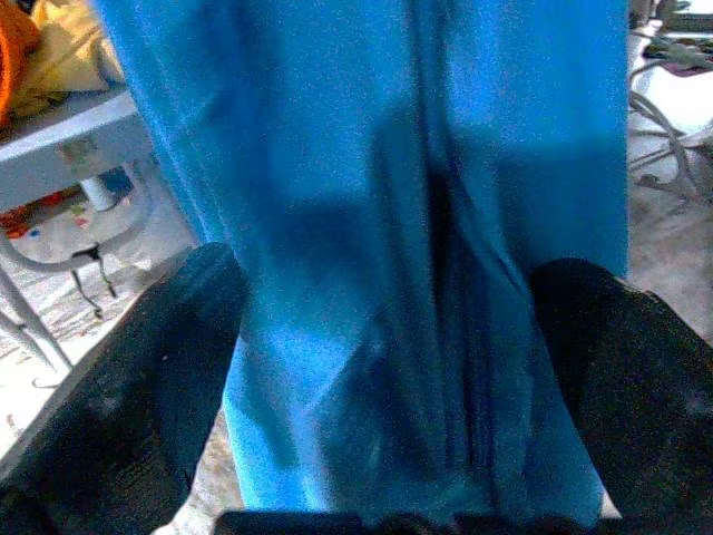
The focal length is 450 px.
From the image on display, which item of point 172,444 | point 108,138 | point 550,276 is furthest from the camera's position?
point 108,138

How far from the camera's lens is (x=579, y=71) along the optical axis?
0.092 meters

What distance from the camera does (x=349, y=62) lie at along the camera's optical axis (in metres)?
0.080

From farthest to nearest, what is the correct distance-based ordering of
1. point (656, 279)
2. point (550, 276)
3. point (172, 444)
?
point (656, 279) > point (550, 276) > point (172, 444)

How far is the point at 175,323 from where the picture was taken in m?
0.070

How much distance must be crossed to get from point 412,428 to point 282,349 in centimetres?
3.6

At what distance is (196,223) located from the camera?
9.9 centimetres

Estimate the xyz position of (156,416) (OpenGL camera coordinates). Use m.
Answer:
(-0.028, -0.022, -0.063)

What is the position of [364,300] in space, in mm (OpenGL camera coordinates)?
(2, -9, -96)

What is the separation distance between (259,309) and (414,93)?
0.183ft

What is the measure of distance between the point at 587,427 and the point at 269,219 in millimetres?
72

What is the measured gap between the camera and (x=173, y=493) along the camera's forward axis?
6.9cm

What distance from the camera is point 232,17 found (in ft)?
0.268

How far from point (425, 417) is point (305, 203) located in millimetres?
56

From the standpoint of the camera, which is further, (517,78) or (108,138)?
(108,138)

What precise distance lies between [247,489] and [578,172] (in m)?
0.121

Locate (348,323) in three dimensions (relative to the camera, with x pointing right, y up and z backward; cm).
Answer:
(-0.2, -1.4, -9.9)

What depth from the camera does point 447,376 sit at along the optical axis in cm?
10.3

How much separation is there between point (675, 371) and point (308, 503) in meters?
0.097

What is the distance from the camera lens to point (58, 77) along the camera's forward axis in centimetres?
50.2

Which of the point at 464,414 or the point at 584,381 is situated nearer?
the point at 584,381

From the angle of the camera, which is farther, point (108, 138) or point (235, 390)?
point (108, 138)

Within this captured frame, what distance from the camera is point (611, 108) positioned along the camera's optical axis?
0.097 meters
